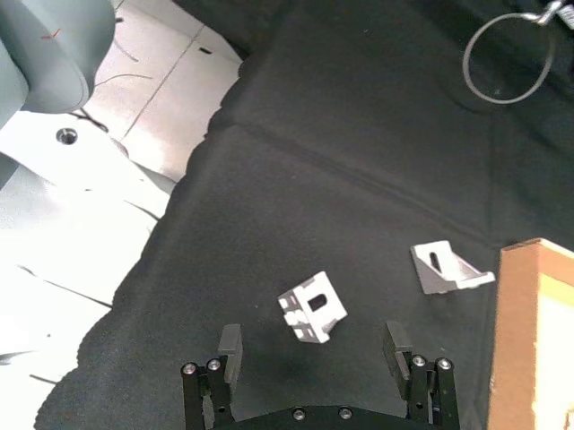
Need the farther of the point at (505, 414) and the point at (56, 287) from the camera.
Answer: the point at (56, 287)
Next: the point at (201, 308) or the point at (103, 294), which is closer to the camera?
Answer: the point at (201, 308)
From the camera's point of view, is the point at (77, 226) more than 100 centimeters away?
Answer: no
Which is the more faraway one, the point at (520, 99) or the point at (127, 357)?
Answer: the point at (520, 99)
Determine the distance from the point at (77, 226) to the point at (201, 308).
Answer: 41.9 centimeters
